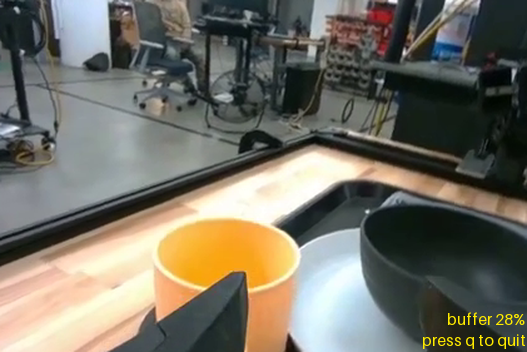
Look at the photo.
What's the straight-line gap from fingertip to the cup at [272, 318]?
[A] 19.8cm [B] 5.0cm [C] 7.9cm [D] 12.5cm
D

